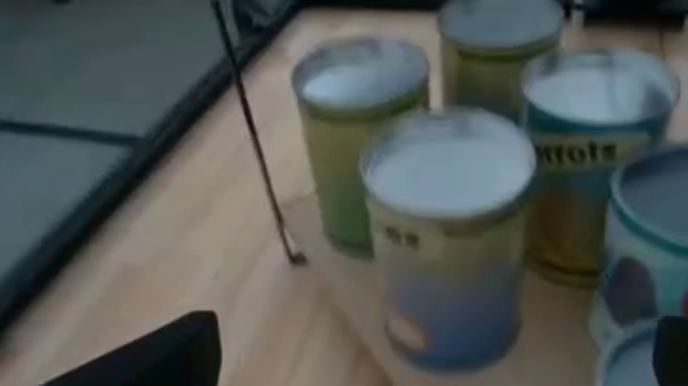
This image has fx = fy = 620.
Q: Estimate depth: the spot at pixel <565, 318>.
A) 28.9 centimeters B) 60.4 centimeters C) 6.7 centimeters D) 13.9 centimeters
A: A
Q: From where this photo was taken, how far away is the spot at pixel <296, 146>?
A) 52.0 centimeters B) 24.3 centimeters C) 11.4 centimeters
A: A
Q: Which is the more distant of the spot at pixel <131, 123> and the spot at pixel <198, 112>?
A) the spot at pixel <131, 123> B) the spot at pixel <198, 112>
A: A
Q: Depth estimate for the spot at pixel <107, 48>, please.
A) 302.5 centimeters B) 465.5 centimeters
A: A
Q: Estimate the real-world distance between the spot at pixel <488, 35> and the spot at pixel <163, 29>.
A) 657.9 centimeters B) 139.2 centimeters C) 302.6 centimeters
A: C
